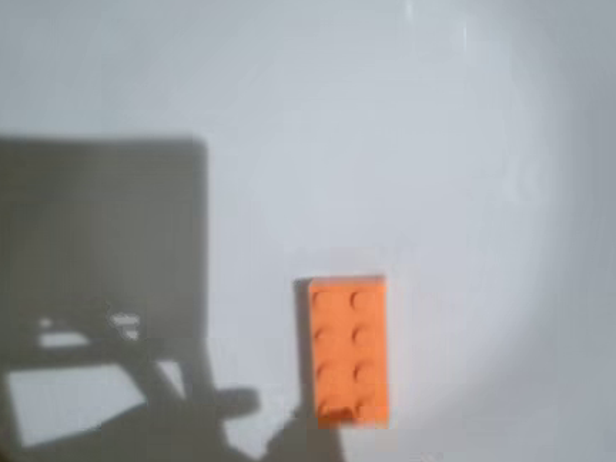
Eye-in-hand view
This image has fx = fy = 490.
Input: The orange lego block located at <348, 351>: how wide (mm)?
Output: about 18 mm
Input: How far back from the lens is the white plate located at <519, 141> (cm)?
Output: about 12.1 cm
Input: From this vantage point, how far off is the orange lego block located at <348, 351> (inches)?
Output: about 4.6 in
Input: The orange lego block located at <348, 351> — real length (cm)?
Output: about 3.5 cm
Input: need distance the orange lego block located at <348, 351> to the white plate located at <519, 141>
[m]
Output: about 0.066 m
